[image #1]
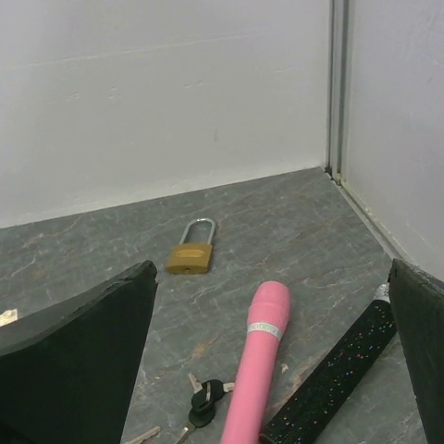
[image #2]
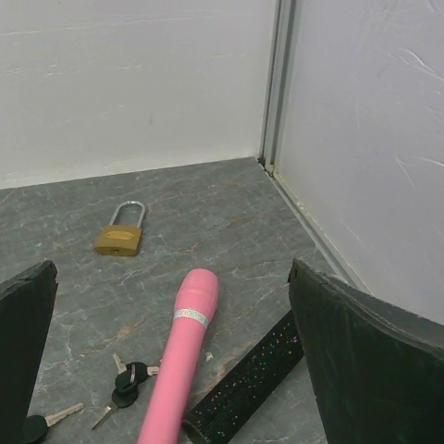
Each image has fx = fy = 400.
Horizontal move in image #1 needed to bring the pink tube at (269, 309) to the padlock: left.
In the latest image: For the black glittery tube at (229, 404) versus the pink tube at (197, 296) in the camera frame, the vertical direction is down.
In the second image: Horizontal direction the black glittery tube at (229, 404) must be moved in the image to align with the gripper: left.
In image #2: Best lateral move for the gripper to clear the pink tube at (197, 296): left.
